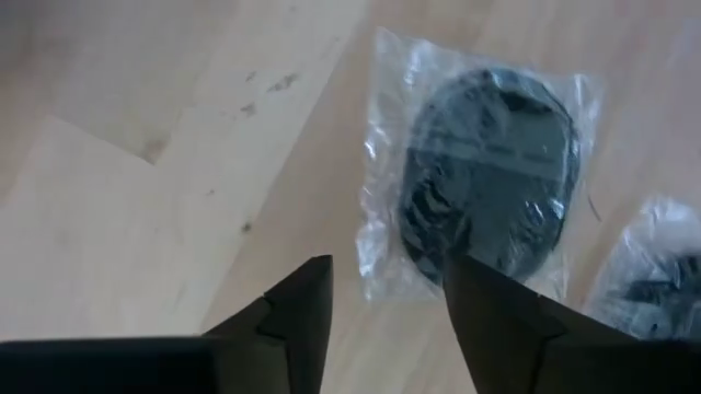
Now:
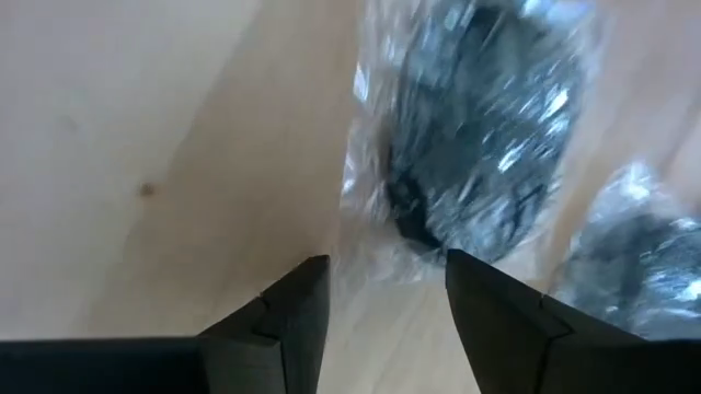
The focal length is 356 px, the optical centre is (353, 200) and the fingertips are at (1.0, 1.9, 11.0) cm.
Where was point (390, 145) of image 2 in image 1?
[400, 195]
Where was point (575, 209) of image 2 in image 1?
[599, 245]
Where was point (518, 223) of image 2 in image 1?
[536, 252]
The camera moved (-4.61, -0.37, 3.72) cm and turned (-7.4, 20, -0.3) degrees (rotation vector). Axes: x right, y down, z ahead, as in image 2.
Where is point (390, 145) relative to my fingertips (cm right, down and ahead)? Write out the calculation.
In image 1: (400, 195)
Lens distortion: small
Without the rotation = (400, 195) rotated by (7.4, -20, 0.3) degrees = (274, 148)
Parallax in x = 274 − 390 = -116 px
Pixels from centre = 274 − 353 = -79 px
Depth = (focal length × move right − pixels from centre × move ahead) / parallax = (356 × (-4.61) − (-79) × 3.72) / (-116) = (-1641.16 − (-293.88)) / (-116) = -1347.28 / (-116) = 11.6 cm
Right of the camera = (x − centre x) × depth / focal length = (390 − 353) × 11.6 / 356 = 1.2 cm
Down from the camera = (y − centre y) × depth / focal length = (145 − 200) × 11.6 / 356 = -1.8 cm
From the fingertips = (right, down, depth) − fingertips = (1.2, -1.8, 11.6) − (1.0, 1.9, 11.0) = (0.2, -3.7, 0.6) cm
If I closed now, would that point be between the fingertips? no
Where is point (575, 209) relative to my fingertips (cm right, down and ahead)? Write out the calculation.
In image 1: (599, 245)
Lens distortion: small
Without the rotation = (599, 245) rotated by (7.4, -20, 0.3) degrees = (445, 196)
Parallax in x = 445 − 575 = -130 px
Pixels from centre = 445 − 353 = 92 px
Depth = (focal length × move right − pixels from centre × move ahead) / parallax = (356 × (-4.61) − 92 × 3.72) / (-130) = (-1641.16 − 342.24) / (-130) = -1983.4 / (-130) = 15.3 cm
Right of the camera = (x − centre x) × depth / focal length = (575 − 353) × 15.3 / 356 = 9.5 cm
Down from the camera = (y − centre y) × depth / focal length = (209 − 200) × 15.3 / 356 = 0.4 cm
From the fingertips = (right, down, depth) − fingertips = (9.5, 0.4, 15.3) − (1.0, 1.9, 11.0) = (8.5, -1.5, 4.3) cm
If I closed now, would that point be between the fingertips? no
